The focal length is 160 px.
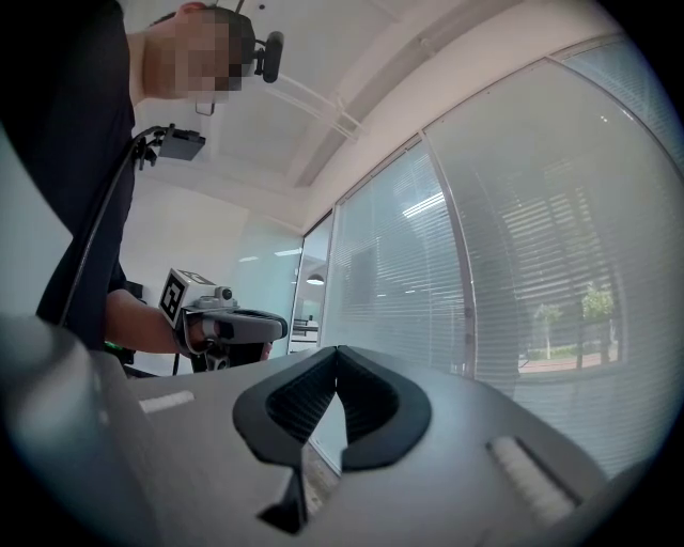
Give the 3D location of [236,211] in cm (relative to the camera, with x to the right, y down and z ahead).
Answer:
(-118.3, -65.4, 164.7)

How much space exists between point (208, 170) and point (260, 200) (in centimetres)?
84.5

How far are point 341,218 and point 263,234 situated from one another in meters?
1.01

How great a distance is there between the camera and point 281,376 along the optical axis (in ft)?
0.21

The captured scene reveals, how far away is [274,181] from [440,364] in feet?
8.59

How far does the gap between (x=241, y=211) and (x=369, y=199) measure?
1485 mm

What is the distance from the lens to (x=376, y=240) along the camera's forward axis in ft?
3.11

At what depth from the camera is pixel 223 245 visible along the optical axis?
1.51 meters

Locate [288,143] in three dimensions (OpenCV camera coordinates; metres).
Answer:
(-0.665, -1.621, 1.773)

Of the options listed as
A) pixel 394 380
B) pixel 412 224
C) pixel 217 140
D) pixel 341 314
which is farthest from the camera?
pixel 217 140

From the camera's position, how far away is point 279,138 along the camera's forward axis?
1694 mm

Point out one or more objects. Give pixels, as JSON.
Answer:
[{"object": "blinds", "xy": [555, 247]}]

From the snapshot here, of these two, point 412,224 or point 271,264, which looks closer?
point 412,224

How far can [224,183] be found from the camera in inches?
66.22

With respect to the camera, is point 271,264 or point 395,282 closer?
point 395,282

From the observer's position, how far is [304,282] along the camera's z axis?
1971 millimetres

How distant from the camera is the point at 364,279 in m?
0.95

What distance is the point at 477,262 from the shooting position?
462mm
